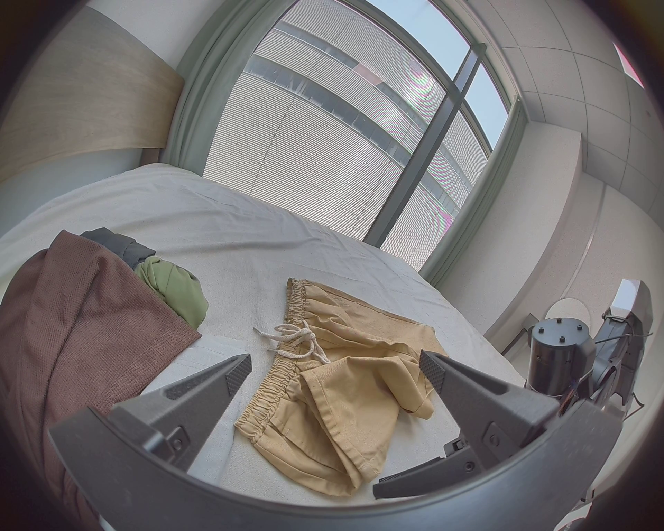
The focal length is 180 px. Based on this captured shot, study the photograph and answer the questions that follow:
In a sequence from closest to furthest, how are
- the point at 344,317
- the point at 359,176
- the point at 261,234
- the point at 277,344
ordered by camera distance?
the point at 277,344 < the point at 344,317 < the point at 261,234 < the point at 359,176

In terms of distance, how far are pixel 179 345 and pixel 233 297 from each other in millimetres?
148

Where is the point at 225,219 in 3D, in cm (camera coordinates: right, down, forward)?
(-33.6, -15.0, 50.3)

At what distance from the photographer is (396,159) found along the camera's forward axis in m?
1.19

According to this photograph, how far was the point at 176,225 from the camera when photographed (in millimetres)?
337

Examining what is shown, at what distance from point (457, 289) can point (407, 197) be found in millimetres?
1215

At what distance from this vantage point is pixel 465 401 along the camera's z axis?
0.05 m

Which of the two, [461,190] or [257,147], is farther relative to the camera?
[461,190]

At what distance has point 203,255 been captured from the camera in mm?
321

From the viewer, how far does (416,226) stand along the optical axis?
152.7 cm

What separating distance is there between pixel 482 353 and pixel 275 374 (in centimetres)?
88.5

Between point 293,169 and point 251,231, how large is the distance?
2.265 feet

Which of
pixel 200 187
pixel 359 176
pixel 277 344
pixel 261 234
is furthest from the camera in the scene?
pixel 359 176

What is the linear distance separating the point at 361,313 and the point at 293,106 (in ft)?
3.71

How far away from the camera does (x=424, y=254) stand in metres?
1.76

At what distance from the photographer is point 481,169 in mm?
1411

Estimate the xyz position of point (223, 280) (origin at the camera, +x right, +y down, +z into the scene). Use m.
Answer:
(-0.204, 0.025, 0.304)

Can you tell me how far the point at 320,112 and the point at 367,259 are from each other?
0.92 metres

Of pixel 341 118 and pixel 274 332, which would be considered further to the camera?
pixel 341 118

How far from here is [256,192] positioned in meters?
1.01

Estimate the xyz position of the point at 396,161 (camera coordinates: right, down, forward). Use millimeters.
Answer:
(486, -797, 1196)

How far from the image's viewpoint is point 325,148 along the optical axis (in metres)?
1.00

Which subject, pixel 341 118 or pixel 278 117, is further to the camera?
pixel 341 118
